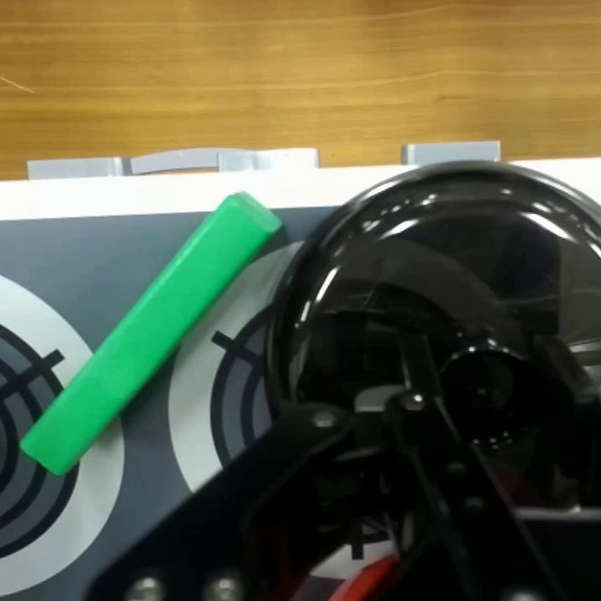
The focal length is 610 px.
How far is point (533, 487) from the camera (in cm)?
18.4
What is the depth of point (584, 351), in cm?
18.0
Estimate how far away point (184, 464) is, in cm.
20.2
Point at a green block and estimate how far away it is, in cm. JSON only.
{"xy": [235, 230], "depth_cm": 16.4}
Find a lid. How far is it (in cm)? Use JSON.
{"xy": [469, 255], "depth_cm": 17.6}
